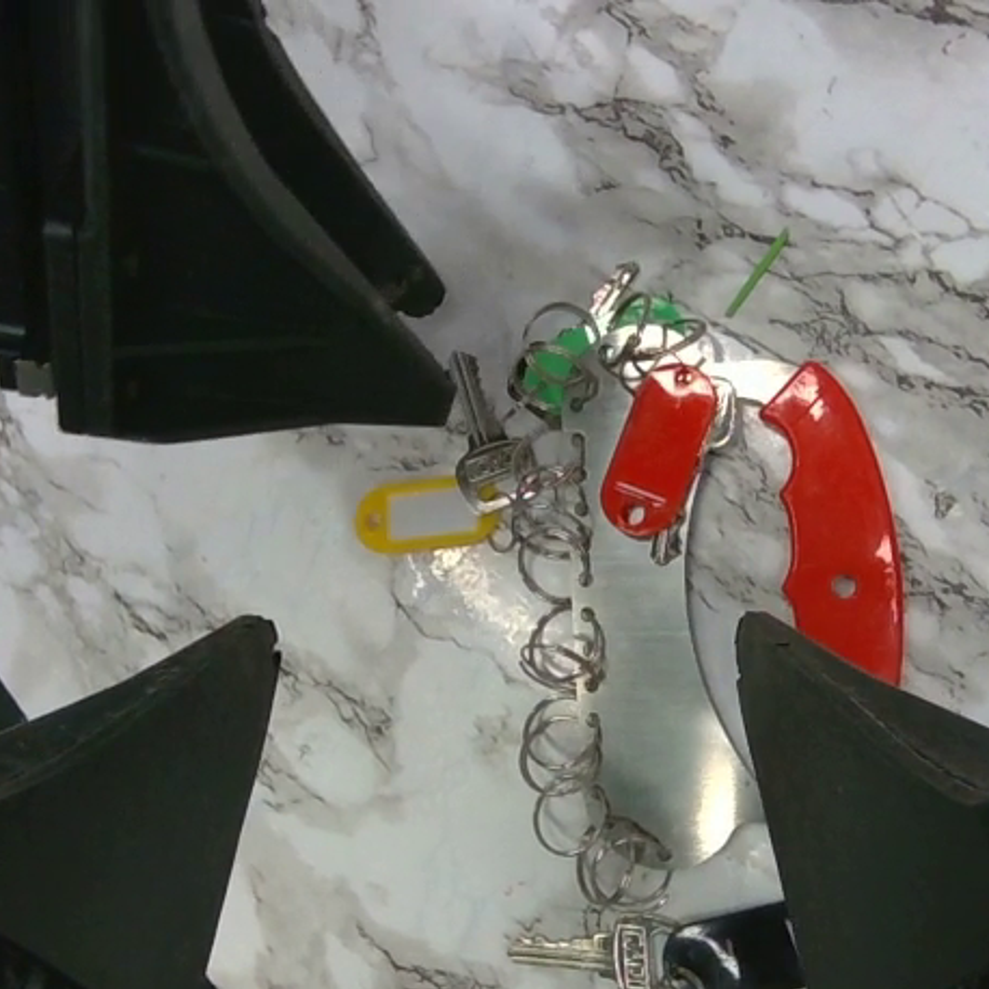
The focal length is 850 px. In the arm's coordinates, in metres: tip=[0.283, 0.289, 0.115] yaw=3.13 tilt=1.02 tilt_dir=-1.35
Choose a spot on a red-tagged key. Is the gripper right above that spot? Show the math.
Red-tagged key: pixel (661, 448)
Where the gripper would land: (639, 624)
Error right in the image ≈ 0.010 m
Error up in the image ≈ 0.048 m
Image right, in the arm's axes = (cos(yaw), sin(yaw)) = (cos(3.13), sin(3.13)) = (-1.000, 0.012)
Image up, in the arm's axes = (-sin(yaw), cos(yaw)) = (-0.012, -1.000)
Move = error right × image right + error up × image up = 0.010 × (-1.000, 0.012) + 0.048 × (-0.012, -1.000) = (-0.011, -0.048) m
New position = tip + move = (0.283, 0.289) + (-0.011, -0.048) = (0.272, 0.241) m
Distance to move = √((-0.011)² + (-0.048)²) = 0.049 m
Lined up (within 0.02 m)? 0.049 ≥ 0.02, so no
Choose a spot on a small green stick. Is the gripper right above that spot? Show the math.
Small green stick: pixel (761, 268)
Where the gripper would land: (639, 624)
Error right in the image ≈ 0.038 m
Error up in the image ≈ 0.098 m
Image right, in the arm's axes = (cos(yaw), sin(yaw)) = (cos(3.13), sin(3.13)) = (-1.000, 0.012)
Image up, in the arm's axes = (-sin(yaw), cos(yaw)) = (-0.012, -1.000)
Move = error right × image right + error up × image up = 0.038 × (-1.000, 0.012) + 0.098 × (-0.012, -1.000) = (-0.039, -0.098) m
New position = tip + move = (0.283, 0.289) + (-0.039, -0.098) = (0.244, 0.191) m
Distance to move = √((-0.039)² + (-0.098)²) = 0.105 m
Lined up (within 0.02 m)? 0.105 ≥ 0.02, so no
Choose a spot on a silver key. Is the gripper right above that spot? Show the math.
Silver key: pixel (627, 955)
Where the gripper would land: (639, 624)
Error right in the image ≈ -0.007 m
Error up in the image ≈ -0.092 m
Image right, in the arm's axes = (cos(yaw), sin(yaw)) = (cos(3.13), sin(3.13)) = (-1.000, 0.012)
Image up, in the arm's axes = (-sin(yaw), cos(yaw)) = (-0.012, -1.000)
Move = error right × image right + error up × image up = -0.007 × (-1.000, 0.012) + (-0.092) × (-0.012, -1.000) = (0.008, 0.092) m
New position = tip + move = (0.283, 0.289) + (0.008, 0.092) = (0.291, 0.381) m
Distance to move = √(0.008² + 0.092²) = 0.092 m
Lined up (within 0.02 m)? 0.092 ≥ 0.02, so no
